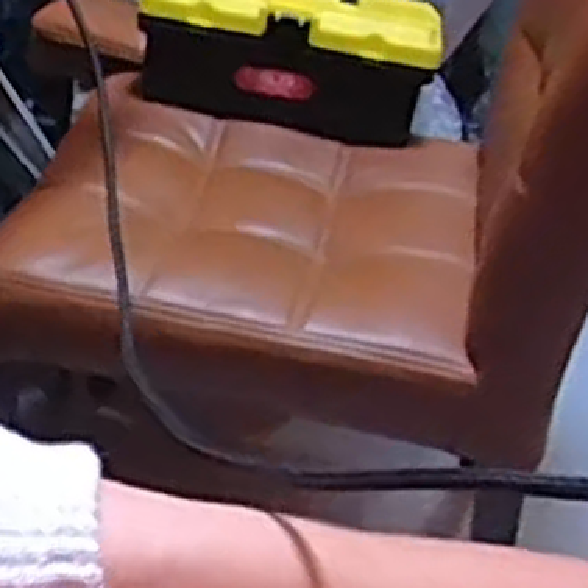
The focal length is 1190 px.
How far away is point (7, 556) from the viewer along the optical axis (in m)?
0.305

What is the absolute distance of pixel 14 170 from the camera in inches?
55.46

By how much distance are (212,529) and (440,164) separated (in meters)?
0.838

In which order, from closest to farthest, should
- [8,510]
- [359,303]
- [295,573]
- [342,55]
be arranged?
1. [8,510]
2. [295,573]
3. [359,303]
4. [342,55]

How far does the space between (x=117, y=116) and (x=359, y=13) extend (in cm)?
25.8

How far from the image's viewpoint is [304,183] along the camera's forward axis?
3.702 ft

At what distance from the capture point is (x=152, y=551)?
0.328 metres

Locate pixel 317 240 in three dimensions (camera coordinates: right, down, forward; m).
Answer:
(0.020, -0.047, 1.065)

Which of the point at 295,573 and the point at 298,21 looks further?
the point at 298,21

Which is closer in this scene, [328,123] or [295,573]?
[295,573]

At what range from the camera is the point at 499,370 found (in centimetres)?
93.8

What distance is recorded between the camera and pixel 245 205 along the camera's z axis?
1.096 metres

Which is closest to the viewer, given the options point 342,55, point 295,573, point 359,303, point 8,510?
point 8,510

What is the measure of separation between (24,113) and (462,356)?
71.5 centimetres

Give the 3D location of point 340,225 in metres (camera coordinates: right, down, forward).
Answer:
(0.042, -0.062, 1.087)

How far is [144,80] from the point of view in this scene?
3.814 ft

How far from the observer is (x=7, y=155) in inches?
55.67

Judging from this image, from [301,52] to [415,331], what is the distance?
306 mm

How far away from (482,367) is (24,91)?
74.4 centimetres

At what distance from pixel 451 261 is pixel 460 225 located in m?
0.061

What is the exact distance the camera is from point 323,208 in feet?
3.618

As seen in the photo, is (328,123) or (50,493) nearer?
(50,493)

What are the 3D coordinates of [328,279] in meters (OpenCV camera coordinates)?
(0.029, -0.013, 1.028)
